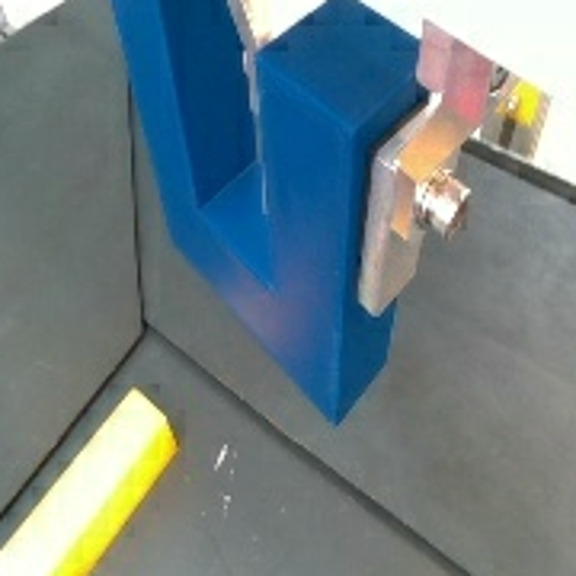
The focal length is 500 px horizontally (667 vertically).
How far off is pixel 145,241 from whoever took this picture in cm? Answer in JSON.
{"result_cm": 46.1}
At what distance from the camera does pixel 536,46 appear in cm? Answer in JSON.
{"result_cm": 7.0}
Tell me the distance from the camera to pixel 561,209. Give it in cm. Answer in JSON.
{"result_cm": 31.0}
